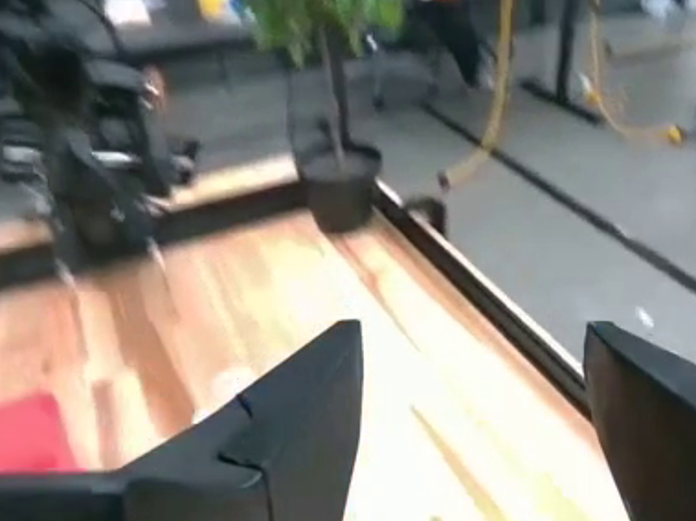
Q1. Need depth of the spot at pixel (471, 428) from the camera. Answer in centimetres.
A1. That's 55 cm.

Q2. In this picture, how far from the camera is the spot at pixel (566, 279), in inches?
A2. The spot at pixel (566, 279) sits about 81 in away.

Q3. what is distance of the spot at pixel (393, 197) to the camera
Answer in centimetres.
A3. About 87 cm from the camera.

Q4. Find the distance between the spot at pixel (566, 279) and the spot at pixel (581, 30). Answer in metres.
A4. ~2.84 m

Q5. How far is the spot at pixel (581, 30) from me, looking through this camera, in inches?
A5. Roughly 161 in.

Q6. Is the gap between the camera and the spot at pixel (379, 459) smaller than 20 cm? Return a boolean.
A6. false

